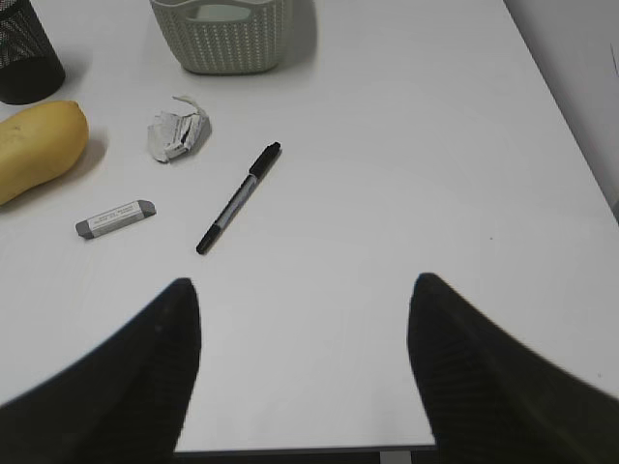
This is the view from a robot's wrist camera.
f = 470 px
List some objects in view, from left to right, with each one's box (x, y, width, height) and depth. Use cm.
black mesh cup: [0, 0, 65, 104]; 50.3 cm
yellow squash: [0, 102, 88, 103]; 41.5 cm
gray cylindrical stick: [75, 200, 82, 40]; 41.0 cm
crumpled white paper: [148, 96, 60, 67]; 45.6 cm
gray plastic basket: [150, 0, 142, 74]; 49.2 cm
black marker pen: [196, 142, 84, 112]; 44.1 cm

